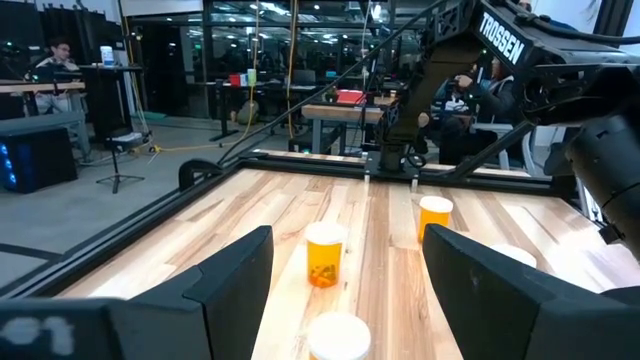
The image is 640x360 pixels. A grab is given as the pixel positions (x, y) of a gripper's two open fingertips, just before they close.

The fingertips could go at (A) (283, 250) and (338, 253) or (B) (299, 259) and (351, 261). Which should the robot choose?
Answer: B

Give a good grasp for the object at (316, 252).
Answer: [[297, 252], [352, 255]]

